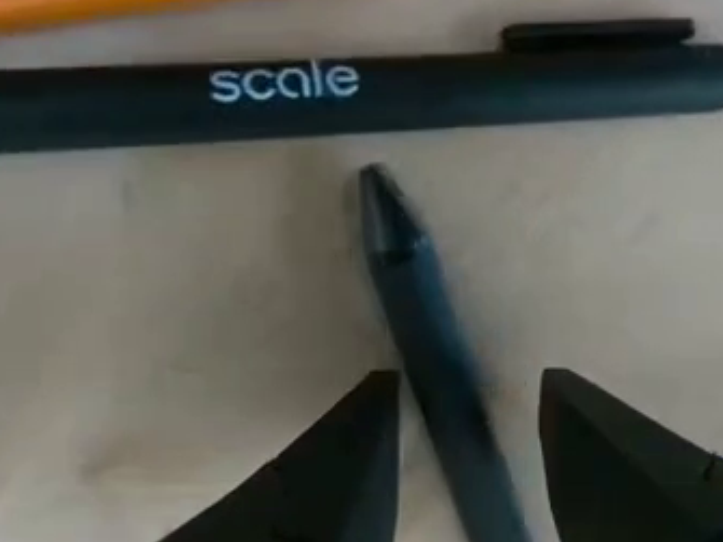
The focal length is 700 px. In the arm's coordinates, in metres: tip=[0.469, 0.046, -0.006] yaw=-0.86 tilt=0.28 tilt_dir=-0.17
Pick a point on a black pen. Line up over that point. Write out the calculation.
Black pen: at (426, 324)
Where the gripper would land: (481, 407)
Gap right in the image ≈ -0.010 m
Gap up in the image ≈ 0.013 m
Image right, in the arm's axes = (cos(yaw), sin(yaw)) = (cos(-0.86), sin(-0.86)) = (0.652, -0.758)
Image up, in the arm's axes = (-sin(yaw), cos(yaw)) = (0.758, 0.652)
Move = gap right × image right + gap up × image up = -0.010 × (0.652, -0.758) + 0.013 × (0.758, 0.652) = (0.003, 0.016) m
Target = tip + move = (0.469, 0.046) + (0.003, 0.016) = (0.472, 0.062) m
Distance to move = √(0.003² + 0.016²) = 0.016 m
Already lined up (within 0.02 m)? 0.016 < 0.02, so yes
